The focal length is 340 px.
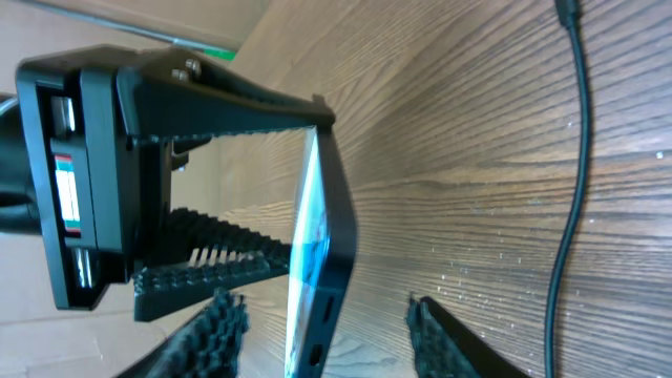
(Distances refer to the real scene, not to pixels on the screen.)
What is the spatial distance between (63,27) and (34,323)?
64.1 cm

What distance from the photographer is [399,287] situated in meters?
0.310

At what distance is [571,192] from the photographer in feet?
0.640

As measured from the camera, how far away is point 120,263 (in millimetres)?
147

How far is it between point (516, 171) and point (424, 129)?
90 mm

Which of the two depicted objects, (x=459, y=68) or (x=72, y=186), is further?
(x=459, y=68)

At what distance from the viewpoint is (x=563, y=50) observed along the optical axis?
20.2 centimetres

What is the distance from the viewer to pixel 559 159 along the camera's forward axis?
20.2cm

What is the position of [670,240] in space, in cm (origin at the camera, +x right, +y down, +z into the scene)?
(15.9, 2.5, 16.0)

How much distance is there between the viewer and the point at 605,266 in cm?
18.0

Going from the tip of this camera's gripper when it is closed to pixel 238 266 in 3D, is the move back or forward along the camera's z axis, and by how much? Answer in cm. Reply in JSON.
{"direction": "forward", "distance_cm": 7.3}

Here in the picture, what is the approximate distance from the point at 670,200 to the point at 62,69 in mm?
252

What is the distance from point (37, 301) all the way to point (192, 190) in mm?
375

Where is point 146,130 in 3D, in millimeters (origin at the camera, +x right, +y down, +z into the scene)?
(-61, -18, 110)

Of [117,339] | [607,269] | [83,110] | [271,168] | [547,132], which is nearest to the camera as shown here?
[83,110]

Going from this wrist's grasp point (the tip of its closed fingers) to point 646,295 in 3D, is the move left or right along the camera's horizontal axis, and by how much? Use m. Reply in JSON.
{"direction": "right", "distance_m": 0.154}

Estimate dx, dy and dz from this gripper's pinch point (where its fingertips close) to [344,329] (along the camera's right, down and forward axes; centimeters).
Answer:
(1.4, 12.4, 28.6)

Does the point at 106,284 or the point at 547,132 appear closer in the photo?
the point at 106,284

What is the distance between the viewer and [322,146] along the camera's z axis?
0.420 ft

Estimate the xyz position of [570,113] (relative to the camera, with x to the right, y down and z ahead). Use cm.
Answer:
(13.9, -4.3, 19.8)

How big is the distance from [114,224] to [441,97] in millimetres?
245

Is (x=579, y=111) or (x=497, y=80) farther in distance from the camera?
(x=497, y=80)

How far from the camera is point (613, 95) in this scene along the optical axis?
0.180m

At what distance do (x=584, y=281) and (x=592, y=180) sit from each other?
57 mm

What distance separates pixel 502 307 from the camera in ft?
0.746

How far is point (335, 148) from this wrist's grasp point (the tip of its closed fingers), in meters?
0.059

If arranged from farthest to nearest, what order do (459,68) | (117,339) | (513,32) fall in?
1. (117,339)
2. (459,68)
3. (513,32)
